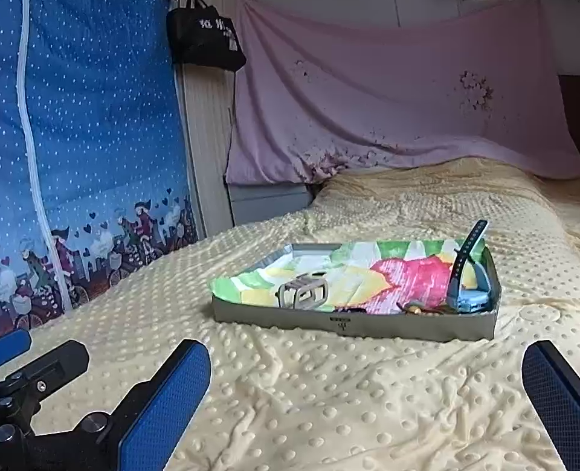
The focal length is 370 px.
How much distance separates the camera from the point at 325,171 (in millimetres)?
1606

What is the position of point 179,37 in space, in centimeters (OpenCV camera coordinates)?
(-50.0, -81.2, 135.5)

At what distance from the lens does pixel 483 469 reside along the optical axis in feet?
0.599

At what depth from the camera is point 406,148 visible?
1.498m

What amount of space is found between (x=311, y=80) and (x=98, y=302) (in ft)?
5.287

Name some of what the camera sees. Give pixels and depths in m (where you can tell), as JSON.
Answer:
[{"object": "metal watch band", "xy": [303, 292]}, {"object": "upright dark strap", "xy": [465, 253], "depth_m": 0.382}, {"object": "shallow grey tray", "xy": [354, 323], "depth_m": 0.376}]

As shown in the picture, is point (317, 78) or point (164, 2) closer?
point (164, 2)

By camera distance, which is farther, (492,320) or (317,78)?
(317,78)

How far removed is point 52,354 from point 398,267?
0.493m

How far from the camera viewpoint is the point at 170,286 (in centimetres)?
60.5

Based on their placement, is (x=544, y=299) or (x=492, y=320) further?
(x=544, y=299)

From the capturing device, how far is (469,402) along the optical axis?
0.247 metres

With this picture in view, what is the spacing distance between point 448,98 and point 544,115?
49.3cm

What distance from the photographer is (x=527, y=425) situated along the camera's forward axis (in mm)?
204

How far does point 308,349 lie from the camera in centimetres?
37.1

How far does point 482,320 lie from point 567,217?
76.6 cm

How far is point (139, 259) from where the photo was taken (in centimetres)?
119.2

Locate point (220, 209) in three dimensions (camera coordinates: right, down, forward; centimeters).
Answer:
(-33.9, -12.2, 177.4)
